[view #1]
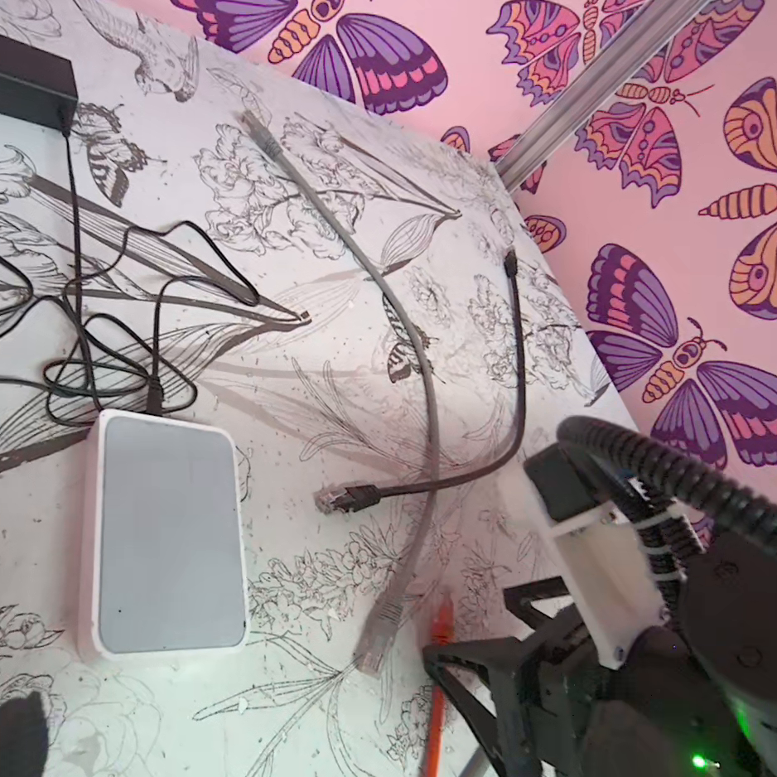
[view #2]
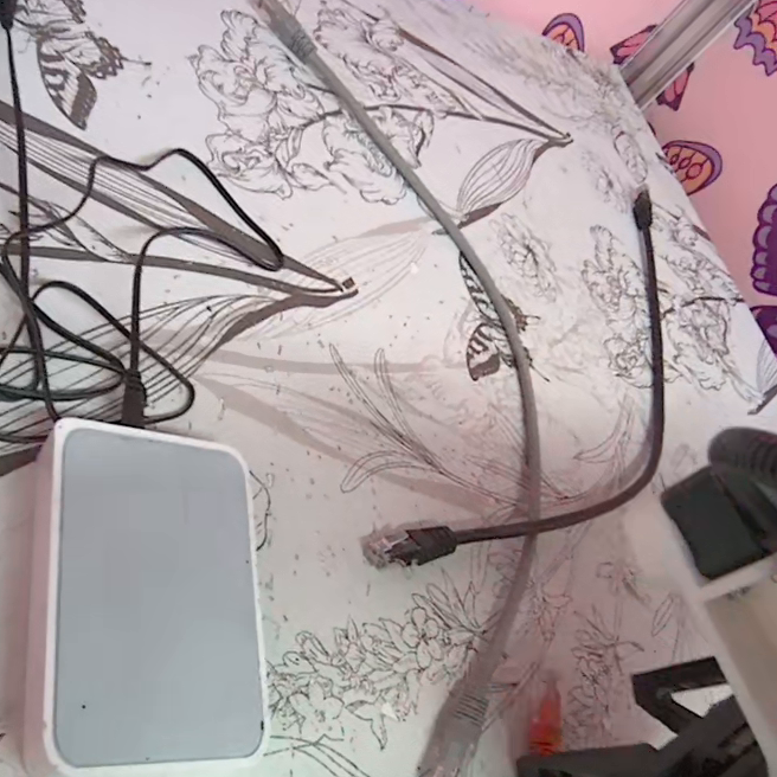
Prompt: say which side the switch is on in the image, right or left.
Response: left

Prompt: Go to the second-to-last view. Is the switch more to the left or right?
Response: left

